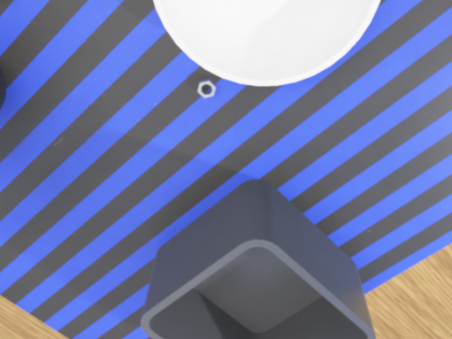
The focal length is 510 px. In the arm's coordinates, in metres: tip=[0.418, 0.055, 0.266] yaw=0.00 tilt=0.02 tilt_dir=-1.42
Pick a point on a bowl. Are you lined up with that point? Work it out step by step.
Bowl: at (266, 10)
Going straight down, the gripper lands at: (230, 4)
Offset right in the image ≈ 0.019 m
Offset up in the image ≈ -0.003 m
Image right, in the arm's axes = (cos(yaw), sin(yaw)) = (cos(0.00), sin(0.00)) = (1.000, 0.000)
Image up, in the arm's axes = (-sin(yaw), cos(yaw)) = (0.000, 1.000)
Move = offset right × image right + offset up × image up = 0.019 × (1.000, 0.000) + (-0.003) × (0.000, 1.000) = (0.019, -0.003) m
Target = tip + move = (0.418, 0.055) + (0.019, -0.003) = (0.437, 0.052) m
Distance to move = √(0.019² + (-0.003)²) = 0.019 m
Lined up (within 0.02 m)? 0.019 < 0.02, so yes
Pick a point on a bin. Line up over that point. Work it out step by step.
Bin: at (256, 292)
Going straight down, the gripper lands at: (230, 4)
Offset right in the image ≈ 0.016 m
Offset up in the image ≈ -0.210 m
Image right, in the arm's axes = (cos(yaw), sin(yaw)) = (cos(0.00), sin(0.00)) = (1.000, 0.000)
Image up, in the arm's axes = (-sin(yaw), cos(yaw)) = (0.000, 1.000)
Move = offset right × image right + offset up × image up = 0.016 × (1.000, 0.000) + (-0.210) × (0.000, 1.000) = (0.016, -0.210) m
Target = tip + move = (0.418, 0.055) + (0.016, -0.210) = (0.434, -0.155) m
Distance to move = √(0.016² + (-0.210)²) = 0.211 m
Lined up already (within 0.02 m)? 0.211 ≥ 0.02, so no
